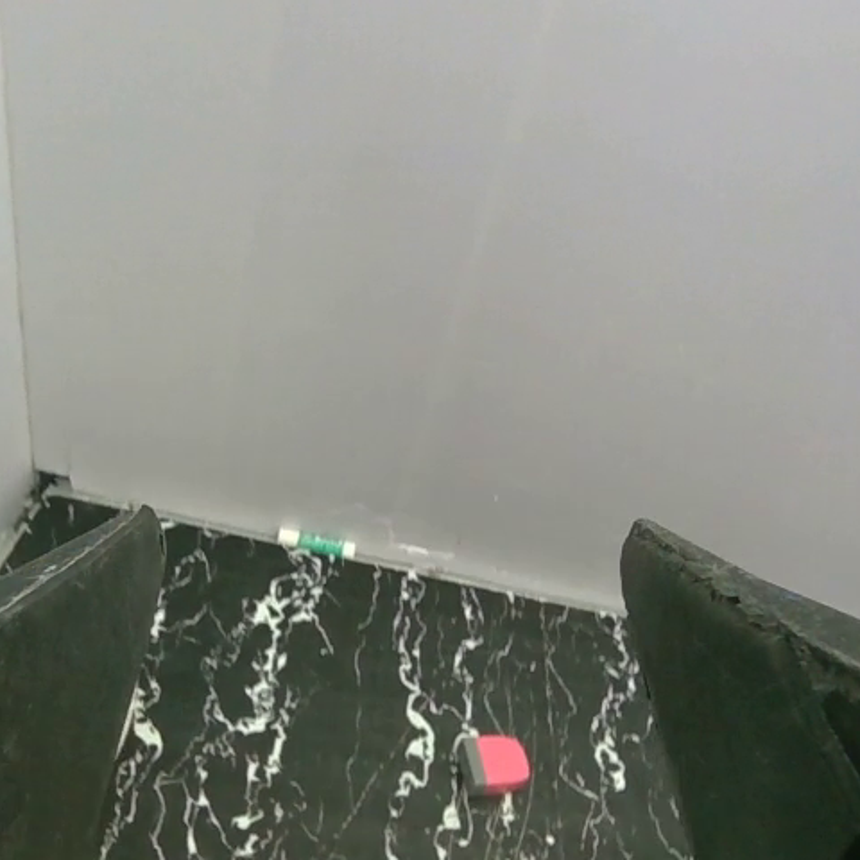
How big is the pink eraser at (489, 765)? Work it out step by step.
Physical size ≈ 5.6 cm
Endpoints: (459, 765), (527, 765)
Apparent size = 527 - 459 = 68 px
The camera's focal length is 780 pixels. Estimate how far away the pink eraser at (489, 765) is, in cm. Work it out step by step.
Depth = focal length × physical size / apparent size = 780 × 5.6 / 68 = 64.2 cm
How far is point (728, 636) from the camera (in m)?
0.10
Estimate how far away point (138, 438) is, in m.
0.77
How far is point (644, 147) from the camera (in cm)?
58.2
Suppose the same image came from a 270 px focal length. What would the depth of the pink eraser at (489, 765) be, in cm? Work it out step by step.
Depth = focal length × physical size / apparent size = 270 × 5.6 / 68 = 22.2 cm
